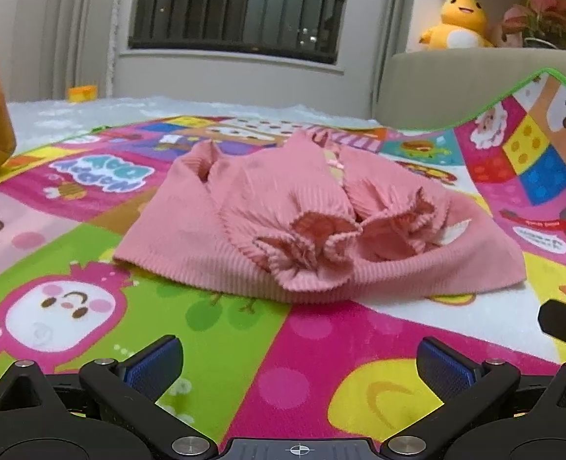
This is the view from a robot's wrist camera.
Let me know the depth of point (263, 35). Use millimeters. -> Depth: 2197 millimeters.
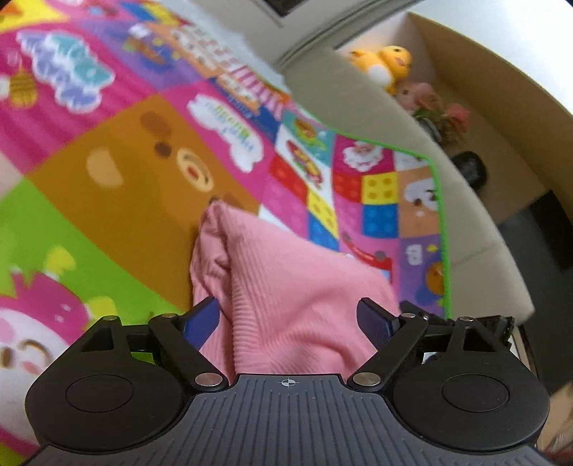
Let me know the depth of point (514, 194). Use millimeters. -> Depth: 862 millimeters.
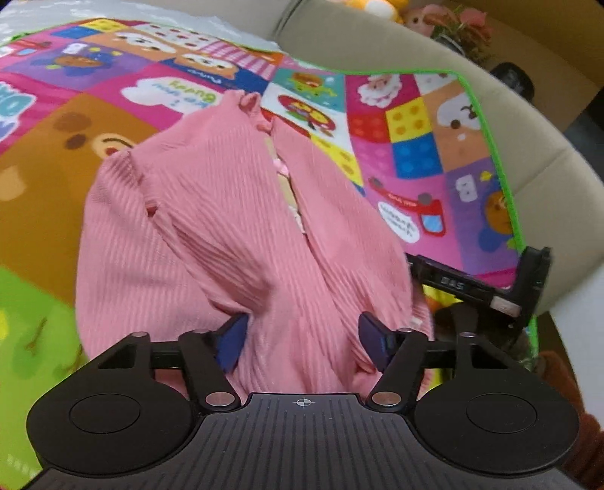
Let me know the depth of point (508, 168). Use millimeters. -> Depth: 370 millimeters.
